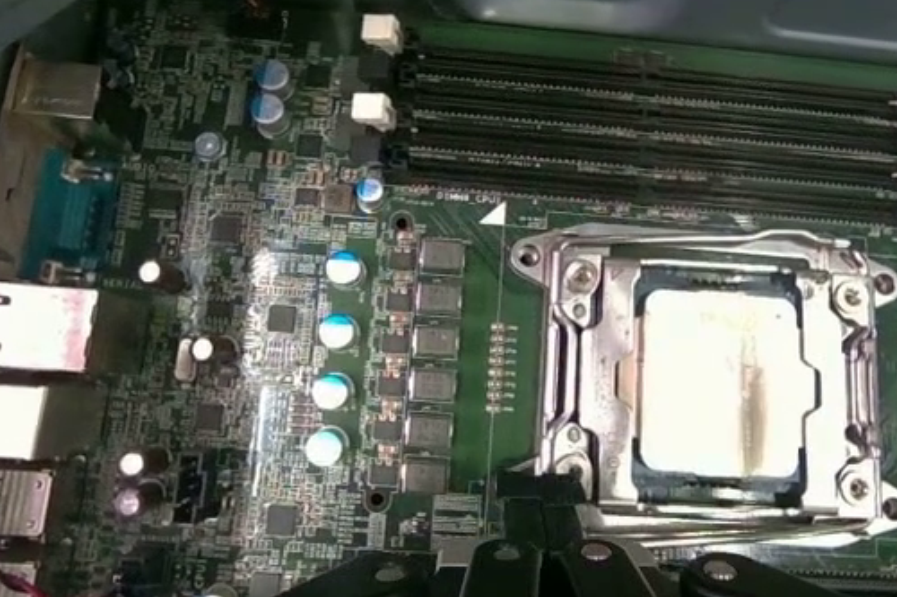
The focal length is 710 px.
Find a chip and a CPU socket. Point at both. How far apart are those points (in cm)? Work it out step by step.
Chip: at (284, 314), depth ≈ 17.3 cm
CPU socket: at (709, 411), depth ≈ 16.9 cm
Difference in the image plane ≈ 10.5 cm
Depth difference = 17.3 - 16.9 = 0.4 cm
Straight-line distance = √(difference in the image plane² + depth difference²) = √(10.5² + 0.4²) = 10.5 cm
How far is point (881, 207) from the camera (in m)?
0.189
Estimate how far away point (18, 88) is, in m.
0.153
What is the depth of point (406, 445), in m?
0.165
